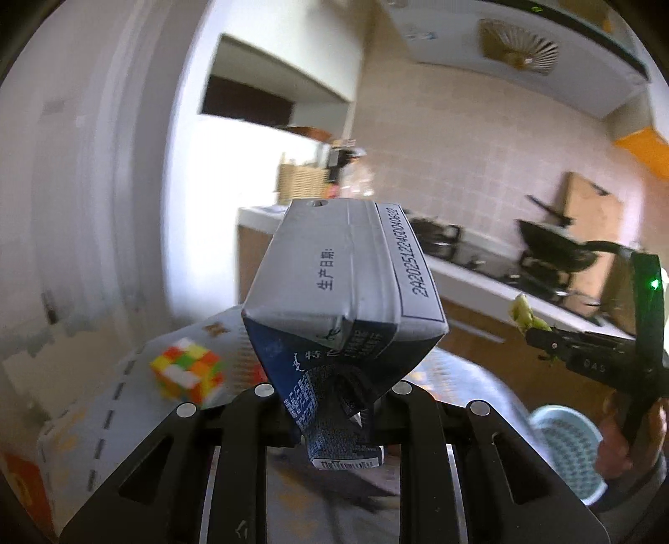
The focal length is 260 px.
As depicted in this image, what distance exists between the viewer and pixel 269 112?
1.063 m

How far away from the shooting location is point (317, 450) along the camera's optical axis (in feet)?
0.340

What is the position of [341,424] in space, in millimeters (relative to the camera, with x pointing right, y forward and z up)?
(3, 82, -53)

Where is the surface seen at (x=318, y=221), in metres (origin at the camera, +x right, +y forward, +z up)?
(-0.005, 0.079, 0.017)

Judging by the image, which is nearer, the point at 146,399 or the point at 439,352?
the point at 146,399

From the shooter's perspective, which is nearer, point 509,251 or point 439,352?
point 439,352

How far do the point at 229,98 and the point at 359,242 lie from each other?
1200mm

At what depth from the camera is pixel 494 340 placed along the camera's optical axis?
1.526 ft

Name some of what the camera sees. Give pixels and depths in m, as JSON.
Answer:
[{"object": "tilted milk carton", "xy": [343, 301], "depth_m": 0.052}]

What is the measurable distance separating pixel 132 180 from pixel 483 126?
4.293 feet

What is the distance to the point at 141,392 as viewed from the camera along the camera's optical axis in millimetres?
216

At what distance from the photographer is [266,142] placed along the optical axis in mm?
708

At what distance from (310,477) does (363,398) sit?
20.5 centimetres

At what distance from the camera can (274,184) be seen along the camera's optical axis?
81.7cm

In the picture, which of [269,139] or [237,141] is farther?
[269,139]

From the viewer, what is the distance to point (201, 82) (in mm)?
424

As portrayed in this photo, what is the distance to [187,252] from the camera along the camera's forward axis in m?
0.611

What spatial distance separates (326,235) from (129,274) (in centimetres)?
95.2
